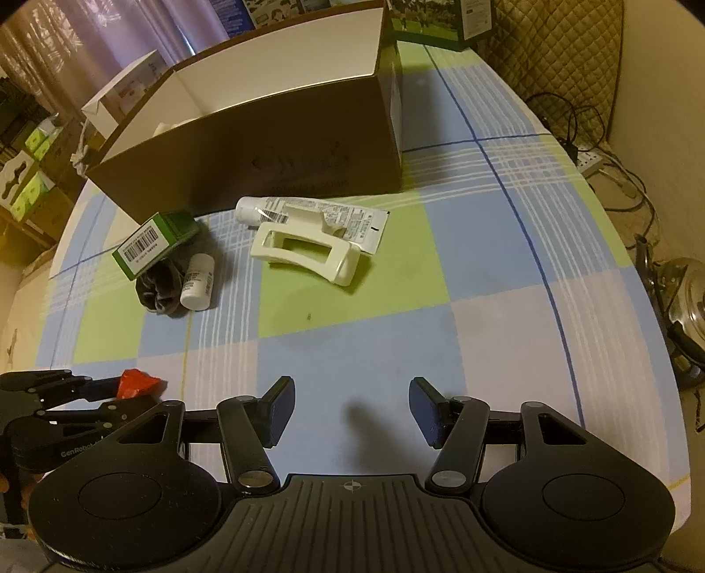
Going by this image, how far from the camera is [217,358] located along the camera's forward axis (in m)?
0.255

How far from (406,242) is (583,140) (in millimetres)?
743

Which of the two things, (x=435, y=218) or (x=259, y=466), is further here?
(x=435, y=218)

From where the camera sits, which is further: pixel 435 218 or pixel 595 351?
pixel 435 218

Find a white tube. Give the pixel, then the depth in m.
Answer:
(354,222), 0.273 m

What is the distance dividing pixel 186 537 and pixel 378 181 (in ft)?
0.920

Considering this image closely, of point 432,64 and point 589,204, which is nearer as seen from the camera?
point 589,204

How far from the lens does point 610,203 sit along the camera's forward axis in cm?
55.9

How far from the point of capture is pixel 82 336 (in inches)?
12.61

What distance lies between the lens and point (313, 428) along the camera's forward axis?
211 mm

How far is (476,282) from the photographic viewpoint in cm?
22.9

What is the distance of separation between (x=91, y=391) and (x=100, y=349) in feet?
0.310

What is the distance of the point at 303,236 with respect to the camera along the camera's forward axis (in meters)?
0.246

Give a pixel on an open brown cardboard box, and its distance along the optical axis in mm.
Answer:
(265,150), 247 mm

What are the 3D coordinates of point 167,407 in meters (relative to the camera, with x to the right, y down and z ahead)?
(-0.052, 0.029, 0.080)

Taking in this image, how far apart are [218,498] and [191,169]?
0.998ft

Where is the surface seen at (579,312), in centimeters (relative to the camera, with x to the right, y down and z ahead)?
(16.3, 0.5, 19.6)

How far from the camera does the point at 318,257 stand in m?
0.253

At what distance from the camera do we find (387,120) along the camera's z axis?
21.1cm
